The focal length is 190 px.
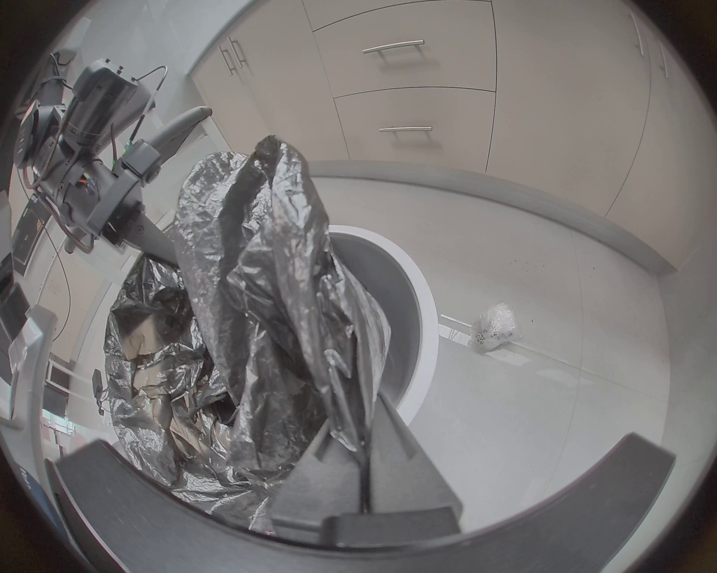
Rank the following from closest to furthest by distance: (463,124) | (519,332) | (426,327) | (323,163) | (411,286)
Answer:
1. (426,327)
2. (411,286)
3. (519,332)
4. (463,124)
5. (323,163)

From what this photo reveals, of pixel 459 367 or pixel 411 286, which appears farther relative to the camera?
pixel 459 367

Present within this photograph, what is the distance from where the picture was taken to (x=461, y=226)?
488 mm

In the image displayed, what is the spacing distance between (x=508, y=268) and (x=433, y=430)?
1.273 feet

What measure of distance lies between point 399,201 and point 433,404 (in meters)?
0.575

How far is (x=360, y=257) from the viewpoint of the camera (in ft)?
0.682

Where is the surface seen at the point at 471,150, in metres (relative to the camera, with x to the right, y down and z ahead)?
(0.294, -0.357, 0.397)

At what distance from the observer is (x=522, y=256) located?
0.396 meters

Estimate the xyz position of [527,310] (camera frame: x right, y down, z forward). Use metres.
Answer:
(0.360, 0.052, 0.330)

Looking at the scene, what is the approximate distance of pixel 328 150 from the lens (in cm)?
62.6

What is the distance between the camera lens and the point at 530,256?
391 mm

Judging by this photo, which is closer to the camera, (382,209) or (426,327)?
(426,327)

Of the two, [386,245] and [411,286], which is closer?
[411,286]

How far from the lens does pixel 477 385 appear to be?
289mm

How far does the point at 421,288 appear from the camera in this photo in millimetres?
144

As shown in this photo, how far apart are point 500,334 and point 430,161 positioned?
0.497 m

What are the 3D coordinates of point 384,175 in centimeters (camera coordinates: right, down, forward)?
(9.8, -42.0, 67.0)

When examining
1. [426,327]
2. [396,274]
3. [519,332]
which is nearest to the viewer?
[426,327]

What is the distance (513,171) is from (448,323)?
0.437 metres

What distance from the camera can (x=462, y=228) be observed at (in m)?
0.482

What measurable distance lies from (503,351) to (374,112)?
2.217 ft

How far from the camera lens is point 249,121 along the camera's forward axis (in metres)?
0.623

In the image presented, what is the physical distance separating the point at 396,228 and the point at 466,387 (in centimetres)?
43.1
